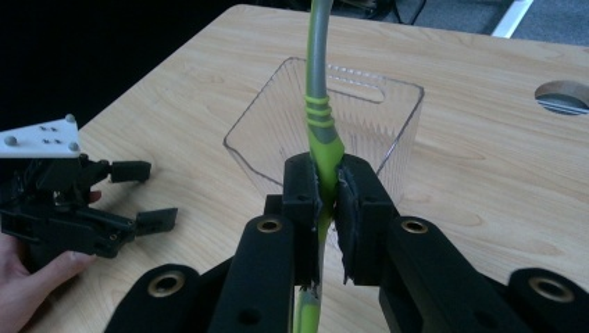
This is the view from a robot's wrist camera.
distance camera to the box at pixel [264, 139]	24.9 cm
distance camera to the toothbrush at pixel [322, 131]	9.5 cm
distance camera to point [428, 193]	26.6 cm
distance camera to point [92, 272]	30.1 cm
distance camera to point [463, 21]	138.8 cm
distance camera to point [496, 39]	36.1 cm
